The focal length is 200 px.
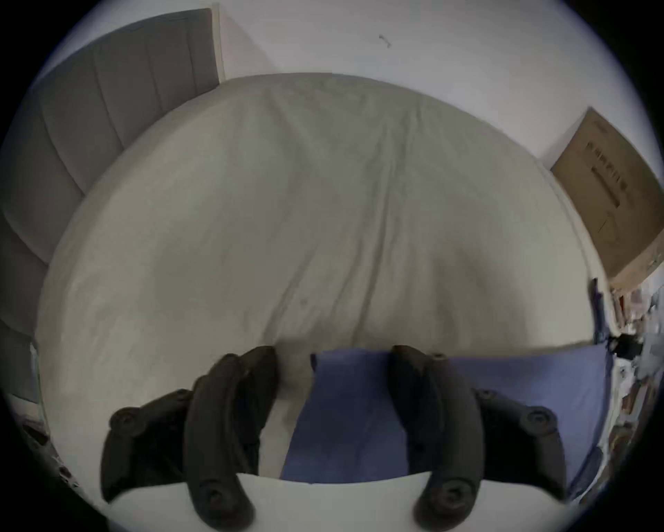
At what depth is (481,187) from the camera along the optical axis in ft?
0.616

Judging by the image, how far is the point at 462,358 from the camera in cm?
10.1

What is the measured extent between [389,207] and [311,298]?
0.305 ft

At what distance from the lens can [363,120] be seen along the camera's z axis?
228mm

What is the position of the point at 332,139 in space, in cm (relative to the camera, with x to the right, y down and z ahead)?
(0.0, -14.1, 18.9)

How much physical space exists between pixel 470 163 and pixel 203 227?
33.3 centimetres

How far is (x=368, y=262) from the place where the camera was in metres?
0.120

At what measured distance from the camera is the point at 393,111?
10.66 inches

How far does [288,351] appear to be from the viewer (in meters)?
0.094

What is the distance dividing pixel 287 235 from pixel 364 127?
0.653ft

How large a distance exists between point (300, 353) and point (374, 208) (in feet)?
0.368

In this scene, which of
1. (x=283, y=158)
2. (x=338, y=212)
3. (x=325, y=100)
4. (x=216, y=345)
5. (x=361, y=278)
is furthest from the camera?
(x=325, y=100)

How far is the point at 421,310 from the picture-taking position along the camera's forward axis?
10.9 cm

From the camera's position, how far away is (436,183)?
0.564 ft

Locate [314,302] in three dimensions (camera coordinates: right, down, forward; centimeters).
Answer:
(-1.0, 1.9, 10.5)

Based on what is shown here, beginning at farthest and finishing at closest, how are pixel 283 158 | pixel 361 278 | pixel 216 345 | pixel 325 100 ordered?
pixel 325 100 > pixel 283 158 > pixel 361 278 > pixel 216 345

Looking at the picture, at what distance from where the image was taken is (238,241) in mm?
119

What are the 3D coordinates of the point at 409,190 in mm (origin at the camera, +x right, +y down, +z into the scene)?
(69, -68, 159)

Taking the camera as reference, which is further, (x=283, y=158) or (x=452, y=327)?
(x=283, y=158)

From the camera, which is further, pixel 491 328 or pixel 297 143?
pixel 297 143

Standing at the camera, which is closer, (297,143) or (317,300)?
(317,300)

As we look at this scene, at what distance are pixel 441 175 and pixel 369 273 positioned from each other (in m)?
0.158

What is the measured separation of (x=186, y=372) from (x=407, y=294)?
137 millimetres
